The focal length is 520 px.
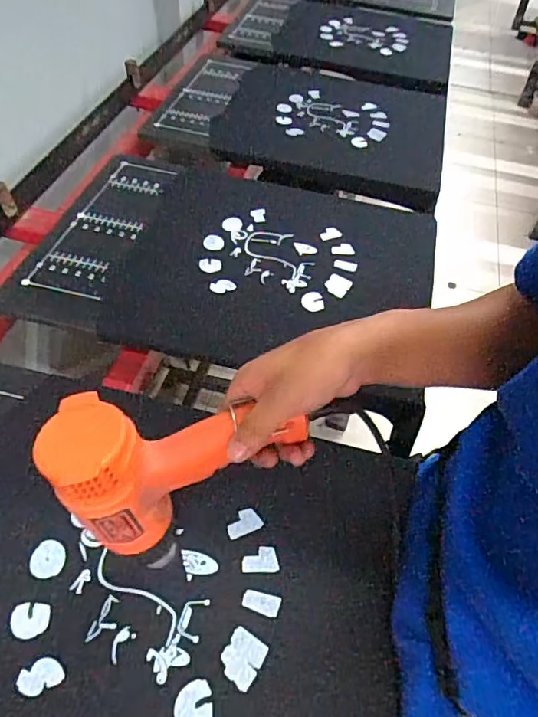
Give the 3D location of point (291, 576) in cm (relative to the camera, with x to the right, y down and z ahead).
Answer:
(2.3, 21.4, 53.3)

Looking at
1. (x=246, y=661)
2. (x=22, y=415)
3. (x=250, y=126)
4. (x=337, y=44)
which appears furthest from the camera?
(x=337, y=44)

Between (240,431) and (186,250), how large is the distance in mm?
513

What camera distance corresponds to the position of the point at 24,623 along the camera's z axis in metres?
0.505

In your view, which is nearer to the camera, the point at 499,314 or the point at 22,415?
the point at 499,314

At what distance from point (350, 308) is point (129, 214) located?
0.418 meters

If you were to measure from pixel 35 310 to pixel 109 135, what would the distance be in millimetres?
498

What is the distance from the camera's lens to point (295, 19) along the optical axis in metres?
1.486

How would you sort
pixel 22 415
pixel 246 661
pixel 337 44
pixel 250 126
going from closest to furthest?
pixel 246 661 → pixel 22 415 → pixel 250 126 → pixel 337 44

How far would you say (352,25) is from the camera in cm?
146.7

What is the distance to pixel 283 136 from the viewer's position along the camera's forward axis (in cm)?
109.1

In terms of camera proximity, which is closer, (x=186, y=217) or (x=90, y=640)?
(x=90, y=640)

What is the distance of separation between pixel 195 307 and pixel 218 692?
471mm

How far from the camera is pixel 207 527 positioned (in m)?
0.562

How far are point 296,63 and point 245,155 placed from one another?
0.437m

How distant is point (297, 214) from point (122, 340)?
1.175 ft

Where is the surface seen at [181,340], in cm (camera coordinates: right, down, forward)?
(-12.7, -2.8, 77.1)

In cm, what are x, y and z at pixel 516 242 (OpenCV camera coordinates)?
(116.8, -55.0, 236.6)

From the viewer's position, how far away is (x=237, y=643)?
50.0cm

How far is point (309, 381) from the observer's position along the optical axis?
0.371 m

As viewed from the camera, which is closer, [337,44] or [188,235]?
[188,235]

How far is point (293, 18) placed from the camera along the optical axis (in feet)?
4.904

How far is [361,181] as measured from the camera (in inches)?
41.54
